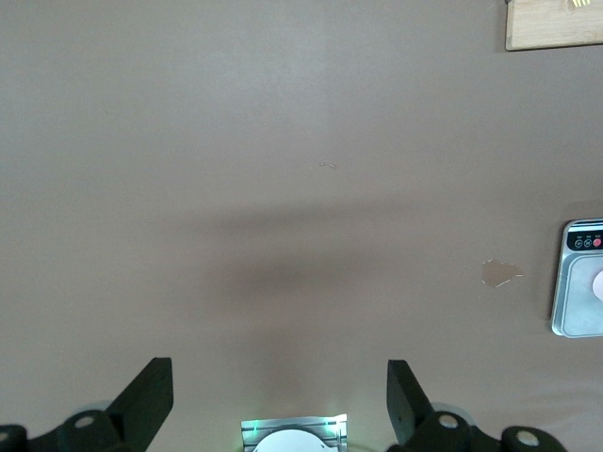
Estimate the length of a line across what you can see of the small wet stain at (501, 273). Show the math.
Physical size ≈ 6.9 cm
Opposite edges: (482, 273), (523, 273)
Apparent size = 523 - 482 = 41 px
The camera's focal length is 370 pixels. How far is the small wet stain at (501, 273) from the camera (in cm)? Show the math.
Depth = focal length × physical size / apparent size = 370 × 6.9 / 41 = 62.3 cm
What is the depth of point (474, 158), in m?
0.55
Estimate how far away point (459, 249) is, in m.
0.59
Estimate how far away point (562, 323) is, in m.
0.59
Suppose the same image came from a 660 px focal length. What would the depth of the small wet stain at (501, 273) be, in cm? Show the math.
Depth = focal length × physical size / apparent size = 660 × 6.9 / 41 = 111.1 cm
